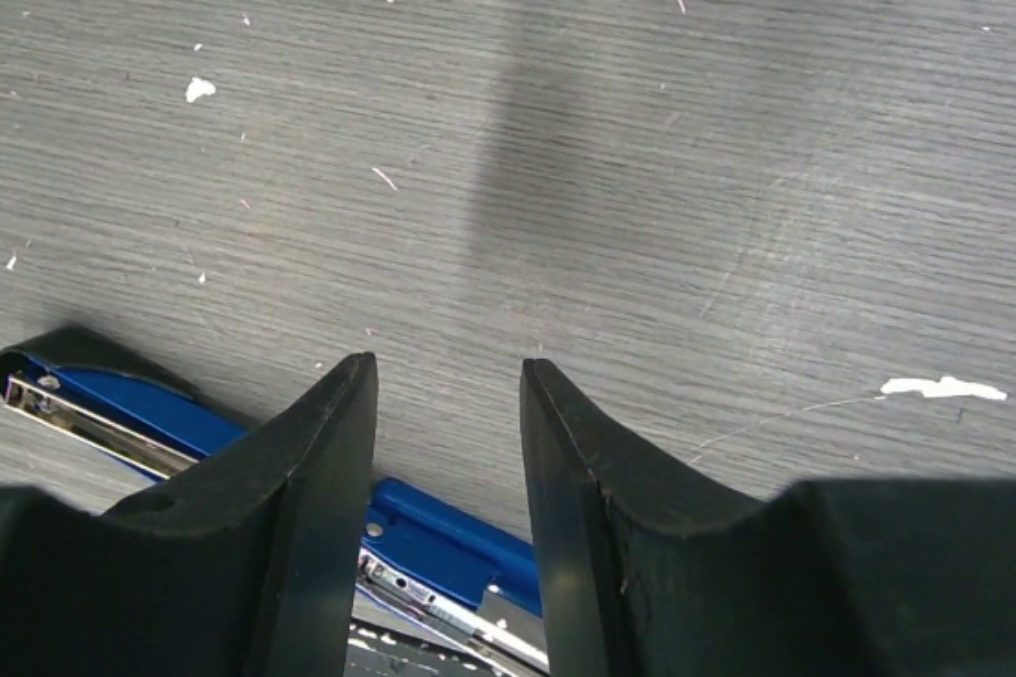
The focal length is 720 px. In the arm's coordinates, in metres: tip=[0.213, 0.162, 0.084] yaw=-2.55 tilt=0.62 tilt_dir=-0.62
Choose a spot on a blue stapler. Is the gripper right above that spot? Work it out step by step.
Blue stapler: at (436, 566)
Going straight down, the gripper lands at: (509, 274)
Error right in the picture ≈ -0.019 m
Error up in the picture ≈ -0.096 m
Picture right, in the arm's axes = (cos(yaw), sin(yaw)) = (cos(-2.55), sin(-2.55)) = (-0.830, -0.558)
Picture up, in the arm's axes = (-sin(yaw), cos(yaw)) = (0.558, -0.830)
Move = error right * picture right + error up * picture up = -0.019 * (-0.830, -0.558) + (-0.096) * (0.558, -0.830) = (-0.038, 0.090) m
Target = tip + move = (0.213, 0.162) + (-0.038, 0.090) = (0.175, 0.252) m
Length of the move = sqrt((-0.038)^2 + 0.090^2) = 0.098 m
Lined up (within 0.02 m)? 0.098 >= 0.02, so no
